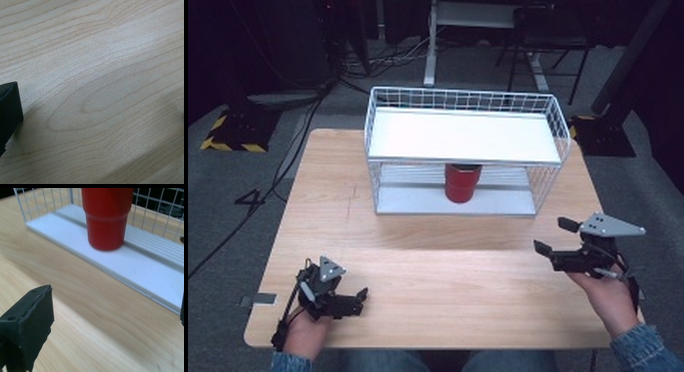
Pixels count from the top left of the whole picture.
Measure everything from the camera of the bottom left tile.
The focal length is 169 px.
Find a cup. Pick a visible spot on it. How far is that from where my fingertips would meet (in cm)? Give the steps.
Where the fingertips would meet: pixel (115, 291), depth: about 11.2 cm
Cup: pixel (106, 217), depth: about 27.3 cm
Forward = object depth - fingertip depth = 27.3 - 11.2 = 16.1 cm
Right of the fingertips: about -0.1 cm
Down from the fingertips: about -11.0 cm
Straight-line distance = sqrt(forward^2 + right^2 + down^2) = sqrt(16.1^2 + (-0.1)^2 + (-11.0)^2) = 19.5 cm
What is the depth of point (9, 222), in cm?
43.3
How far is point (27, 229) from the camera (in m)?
0.41
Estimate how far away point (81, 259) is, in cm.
33.3
